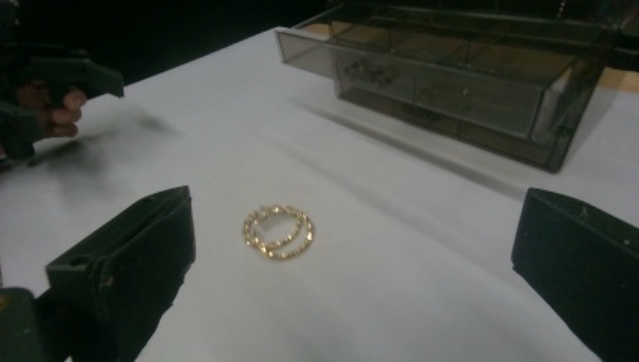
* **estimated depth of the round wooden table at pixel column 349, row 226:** no round wooden table in this image
* **camera depth of the spot at pixel column 413, row 314:** 18.2 cm
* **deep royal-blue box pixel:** deep royal-blue box not found
* **closer: the drawer box at pixel column 452, row 80 or the spot at pixel column 136, row 77:** the drawer box at pixel column 452, row 80
* **measured depth of the spot at pixel column 217, row 220:** 25.9 cm
